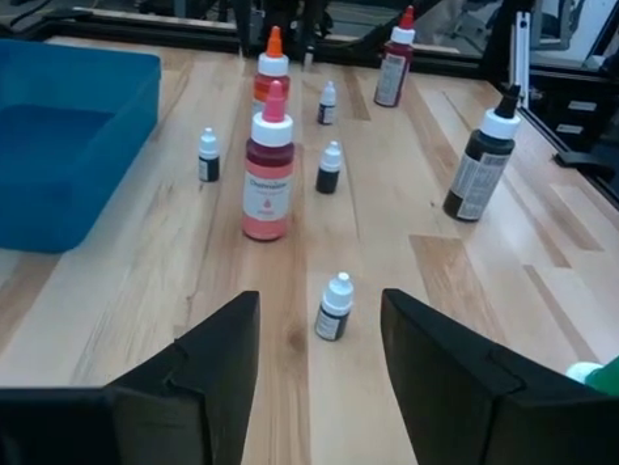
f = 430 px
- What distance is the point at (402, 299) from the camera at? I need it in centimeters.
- about 9.9 cm
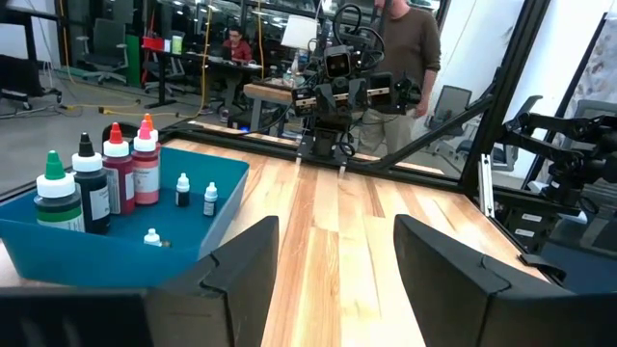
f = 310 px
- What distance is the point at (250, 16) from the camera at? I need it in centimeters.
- about 353.1 cm
